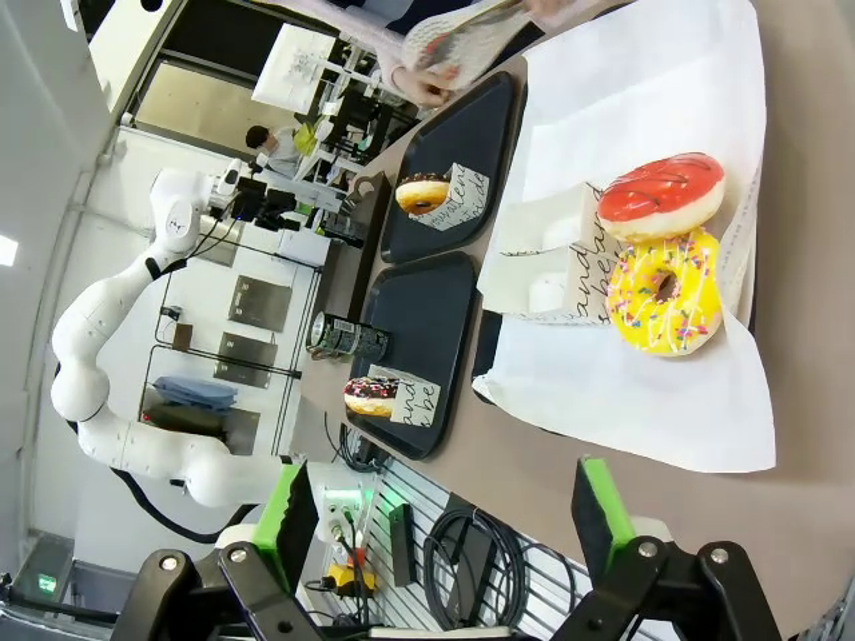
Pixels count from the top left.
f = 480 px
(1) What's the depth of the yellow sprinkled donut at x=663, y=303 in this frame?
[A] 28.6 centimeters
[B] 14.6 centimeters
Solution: [A] 28.6 centimeters
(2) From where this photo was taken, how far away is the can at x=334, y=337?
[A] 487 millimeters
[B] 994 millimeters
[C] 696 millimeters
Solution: [C] 696 millimeters
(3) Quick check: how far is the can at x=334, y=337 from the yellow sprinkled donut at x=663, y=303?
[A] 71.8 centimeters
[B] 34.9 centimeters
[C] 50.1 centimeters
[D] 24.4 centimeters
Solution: [C] 50.1 centimeters
